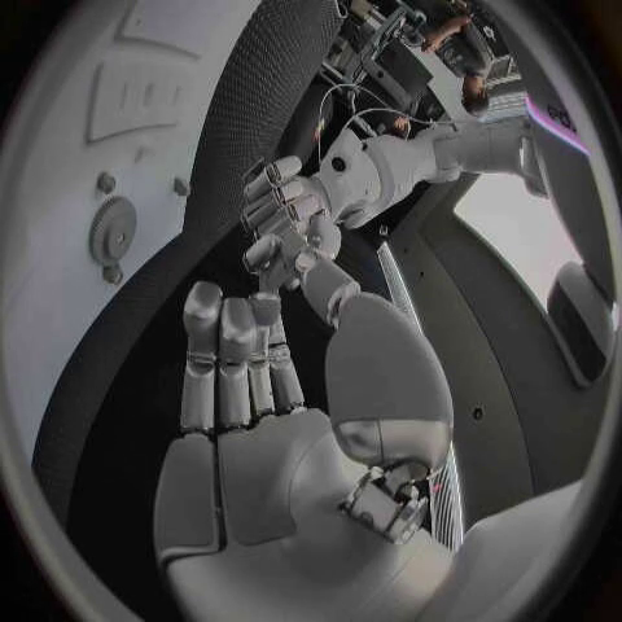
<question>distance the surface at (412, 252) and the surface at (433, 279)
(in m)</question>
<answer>0.54 metres</answer>
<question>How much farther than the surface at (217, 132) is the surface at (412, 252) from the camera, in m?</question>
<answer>1.85 metres</answer>
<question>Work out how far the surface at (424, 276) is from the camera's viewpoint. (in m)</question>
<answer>1.77 metres</answer>
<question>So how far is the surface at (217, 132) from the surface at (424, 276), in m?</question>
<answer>2.20 metres</answer>
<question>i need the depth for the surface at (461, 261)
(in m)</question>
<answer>1.33 metres</answer>
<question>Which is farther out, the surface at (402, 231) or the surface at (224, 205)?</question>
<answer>the surface at (402, 231)</answer>
